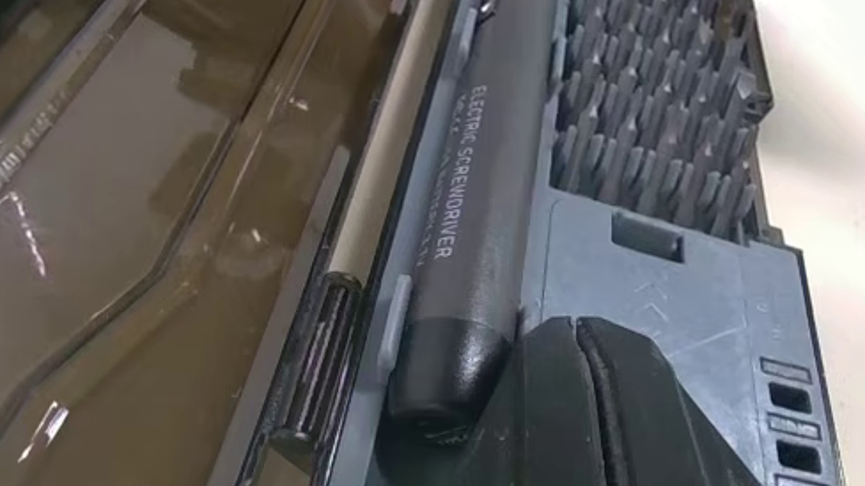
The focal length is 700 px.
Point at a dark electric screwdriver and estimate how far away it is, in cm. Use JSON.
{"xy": [459, 332], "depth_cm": 10.0}
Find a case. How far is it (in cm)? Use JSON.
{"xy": [192, 128], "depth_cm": 12.9}
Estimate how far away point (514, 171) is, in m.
0.122
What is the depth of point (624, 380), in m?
0.074
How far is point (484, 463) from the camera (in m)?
0.067
